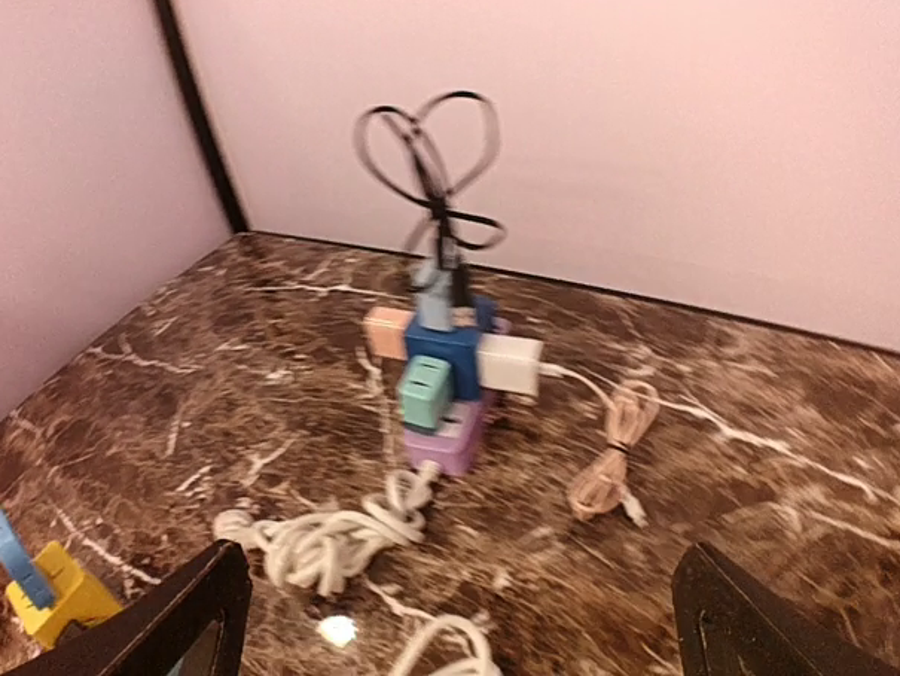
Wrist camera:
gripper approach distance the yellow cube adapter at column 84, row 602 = 70 mm
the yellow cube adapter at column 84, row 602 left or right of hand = Left
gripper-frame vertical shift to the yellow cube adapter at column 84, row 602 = Down by 182 mm
